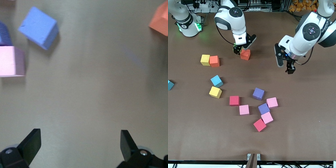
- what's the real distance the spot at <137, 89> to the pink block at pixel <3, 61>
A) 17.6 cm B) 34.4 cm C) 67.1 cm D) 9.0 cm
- B
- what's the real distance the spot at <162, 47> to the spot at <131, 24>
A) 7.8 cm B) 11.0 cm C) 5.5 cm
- B
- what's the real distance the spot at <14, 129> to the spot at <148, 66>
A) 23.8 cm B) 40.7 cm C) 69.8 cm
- B
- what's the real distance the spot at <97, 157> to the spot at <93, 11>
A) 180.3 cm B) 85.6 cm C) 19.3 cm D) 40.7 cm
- D
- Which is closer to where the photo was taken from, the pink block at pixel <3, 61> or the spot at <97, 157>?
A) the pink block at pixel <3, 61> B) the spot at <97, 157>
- A
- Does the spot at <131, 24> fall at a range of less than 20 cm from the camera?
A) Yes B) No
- B
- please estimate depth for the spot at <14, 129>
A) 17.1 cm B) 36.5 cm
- B
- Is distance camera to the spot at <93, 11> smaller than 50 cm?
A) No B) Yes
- B
